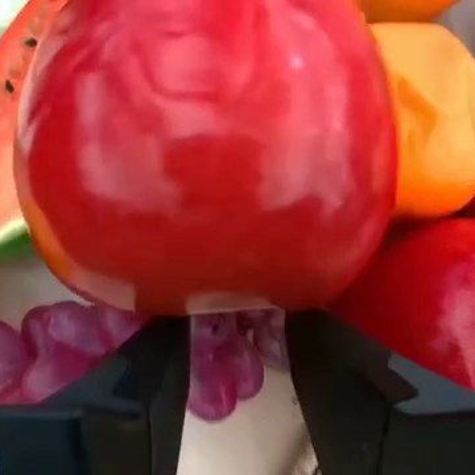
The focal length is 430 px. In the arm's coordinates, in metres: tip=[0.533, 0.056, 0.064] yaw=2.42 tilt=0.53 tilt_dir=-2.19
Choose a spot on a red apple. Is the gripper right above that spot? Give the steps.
Red apple: at (206, 153)
Where the gripper would land: (244, 313)
Error right in the picture ≈ -0.008 m
Error up in the picture ≈ 0.024 m
Picture right, in the arm's axes = (cos(yaw), sin(yaw)) = (cos(2.42), sin(2.42)) = (-0.751, 0.661)
Picture up, in the arm's axes = (-sin(yaw), cos(yaw)) = (-0.661, -0.751)
Move = error right × picture right + error up × picture up = -0.008 × (-0.751, 0.661) + 0.024 × (-0.661, -0.751) = (-0.010, -0.023) m
Goal = tip + move = (0.533, 0.056) + (-0.010, -0.023) = (0.523, 0.033) m
Distance to move = √((-0.010)² + (-0.023)²) = 0.025 m
Lined up (within 0.02 m)? 0.025 ≥ 0.02, so no
